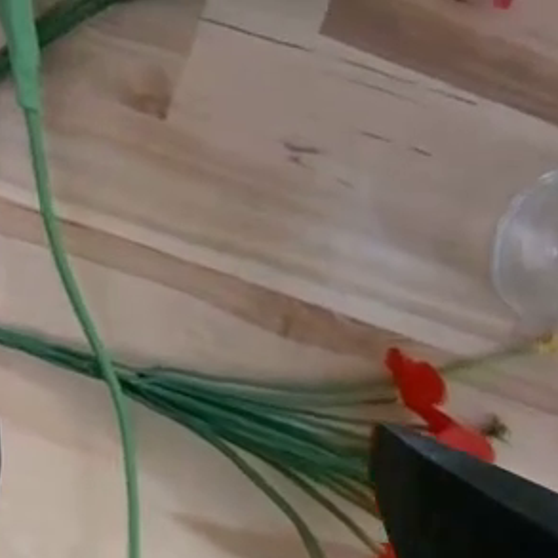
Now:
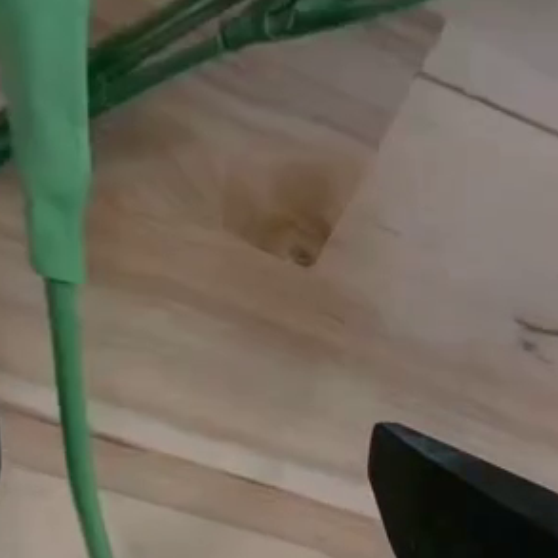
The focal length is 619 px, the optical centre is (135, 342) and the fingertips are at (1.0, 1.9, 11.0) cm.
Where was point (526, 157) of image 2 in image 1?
[265, 54]
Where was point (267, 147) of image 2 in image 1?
[133, 59]
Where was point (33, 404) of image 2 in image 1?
[28, 203]
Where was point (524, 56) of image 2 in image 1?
[251, 4]
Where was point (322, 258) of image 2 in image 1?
[170, 114]
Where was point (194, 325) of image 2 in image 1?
[109, 154]
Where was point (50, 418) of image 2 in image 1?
[37, 209]
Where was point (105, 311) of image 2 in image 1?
[64, 149]
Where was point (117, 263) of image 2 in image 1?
[69, 122]
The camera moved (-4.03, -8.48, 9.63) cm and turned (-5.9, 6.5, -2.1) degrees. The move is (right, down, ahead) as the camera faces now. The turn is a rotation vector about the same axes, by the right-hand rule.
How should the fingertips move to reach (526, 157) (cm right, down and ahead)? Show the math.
Same point in image 1: (265, 54)
Lens distortion: small
With the camera's turn undone = (265, 54) rotated by (5.9, -6.5, 2.1) degrees = (210, -17)
Shift in x = 210 - 526 = -316 px
Pixels from centre = 210 - 135 = 75 px
Depth = (focal length · move right - pixels from centre · move ahead) / shift = (619 · (-4.03) - 75 · 9.63) / (-316) = (-2494.57 - 722.25) / (-316) = -3216.82 / (-316) = 10.2 cm
Right of the camera = (x - centre x) · depth / focal length = (526 - 135) · 10.2 / 619 = 6.4 cm
Down from the camera = (y - centre y) · depth / focal length = (157 - 342) · 10.2 / 619 = -3.0 cm
From the fingertips = (right, down, depth) - fingertips = (6.4, -3.0, 10.2) - (1.0, 1.9, 11.0) = (5.4, -4.9, -0.8) cm
Between the fingers? no
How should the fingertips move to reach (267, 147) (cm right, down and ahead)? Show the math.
Same point in image 1: (133, 59)
Lens distortion: small
With the camera's turn undone = (133, 59) rotated by (5.9, -6.5, 2.1) degrees = (73, -25)
Shift in x = 73 - 267 = -194 px
Pixels from centre = 73 - 135 = -62 px
Depth = (focal length · move right - pixels from centre · move ahead) / shift = (619 · (-4.03) - (-62) · 9.63) / (-194) = (-2494.57 - (-597.06)) / (-194) = -1897.51 / (-194) = 9.8 cm
Right of the camera = (x - centre x) · depth / focal length = (267 - 135) · 9.8 / 619 = 2.1 cm
Down from the camera = (y - centre y) · depth / focal length = (147 - 342) · 9.8 / 619 = -3.1 cm
From the fingertips = (right, down, depth) - fingertips = (2.1, -3.1, 9.8) - (1.0, 1.9, 11.0) = (1.1, -5.0, -1.2) cm
Between the fingers? no
